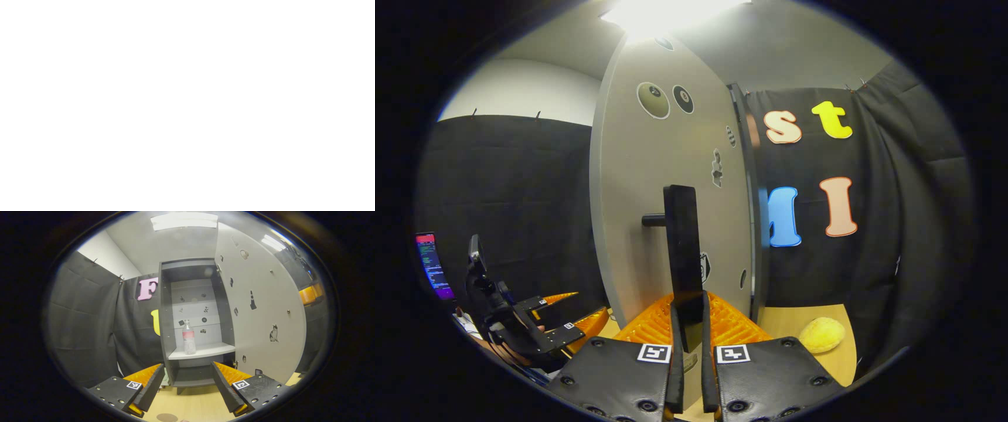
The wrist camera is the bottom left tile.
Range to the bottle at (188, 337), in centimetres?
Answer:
Looks like 48.2 centimetres.
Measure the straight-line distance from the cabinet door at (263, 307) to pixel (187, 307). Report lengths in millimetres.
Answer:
About 625 millimetres, straight-line.
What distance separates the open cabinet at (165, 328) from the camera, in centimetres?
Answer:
It's about 48.0 centimetres away.
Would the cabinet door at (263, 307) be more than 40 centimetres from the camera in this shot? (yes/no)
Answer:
No
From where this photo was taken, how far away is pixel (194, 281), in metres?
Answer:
Around 0.835 metres.
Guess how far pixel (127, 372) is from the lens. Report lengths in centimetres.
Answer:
81.2 centimetres.
